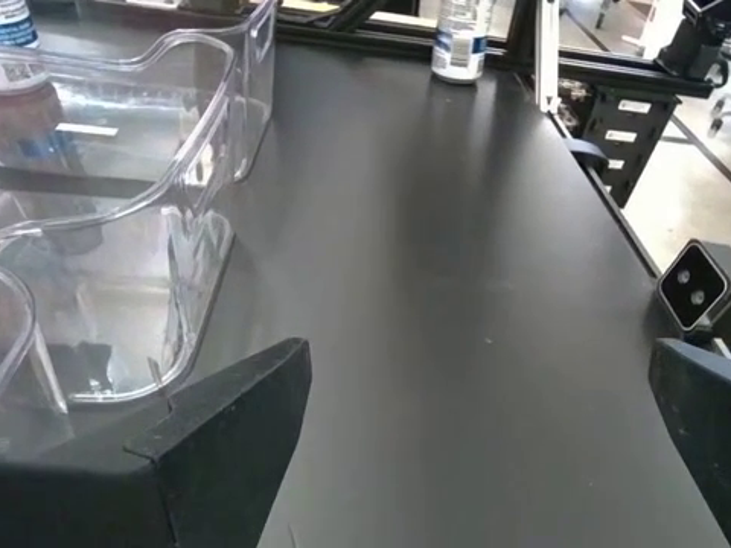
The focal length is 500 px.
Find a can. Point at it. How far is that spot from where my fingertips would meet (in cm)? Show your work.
Where the fingertips would meet: pixel (485, 364), depth ≈ 11.0 cm
Can: pixel (454, 46), depth ≈ 53.4 cm
Ahead = object depth − fingertip depth = 53.4 − 11.0 = 42.4 cm
Right of the fingertips ≈ 0.6 cm
Down from the fingertips ≈ -27.1 cm
Total distance = √(ahead² + right² + down²) = √(42.4² + 0.6² + (-27.1)²) = 50.3 cm
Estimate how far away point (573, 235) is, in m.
0.377
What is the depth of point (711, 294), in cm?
28.9
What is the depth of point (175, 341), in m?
0.247
